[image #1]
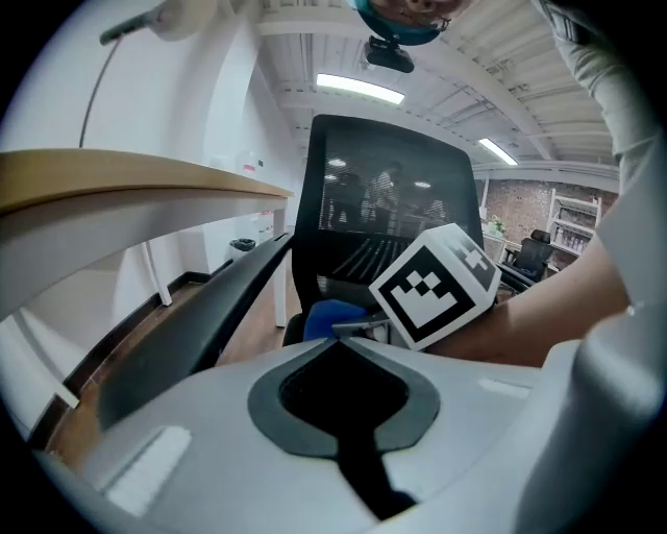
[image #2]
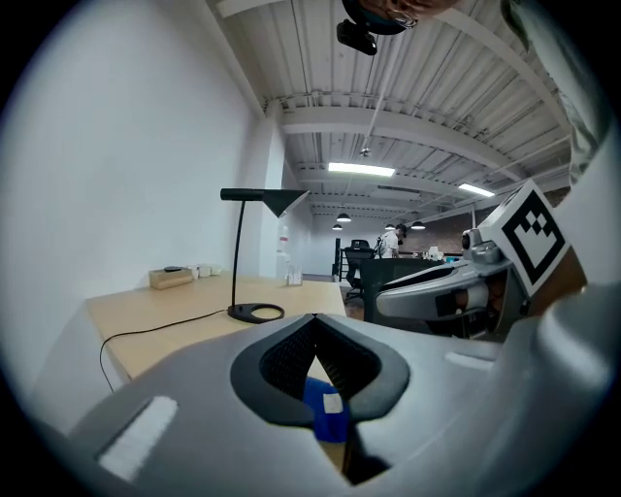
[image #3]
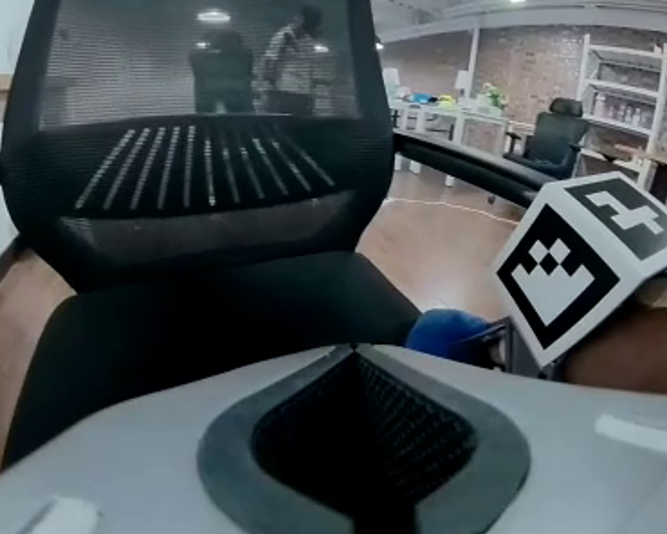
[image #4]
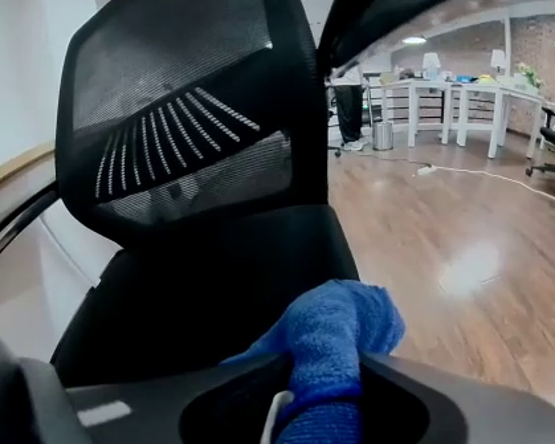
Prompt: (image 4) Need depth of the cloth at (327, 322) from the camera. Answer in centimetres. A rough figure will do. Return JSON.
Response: {"result_cm": 9}

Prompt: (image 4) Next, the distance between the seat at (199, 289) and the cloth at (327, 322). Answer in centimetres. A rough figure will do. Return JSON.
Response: {"result_cm": 20}

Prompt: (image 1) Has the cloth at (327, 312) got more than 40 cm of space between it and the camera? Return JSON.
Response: {"result": false}

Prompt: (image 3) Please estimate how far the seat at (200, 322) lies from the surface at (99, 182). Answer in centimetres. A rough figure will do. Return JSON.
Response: {"result_cm": 20}

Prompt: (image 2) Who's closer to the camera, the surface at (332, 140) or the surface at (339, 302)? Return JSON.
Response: {"result": "surface at (339, 302)"}

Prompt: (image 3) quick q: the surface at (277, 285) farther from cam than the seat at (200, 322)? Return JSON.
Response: {"result": true}

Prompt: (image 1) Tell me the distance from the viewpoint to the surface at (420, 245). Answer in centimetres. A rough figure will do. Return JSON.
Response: {"result_cm": 10}

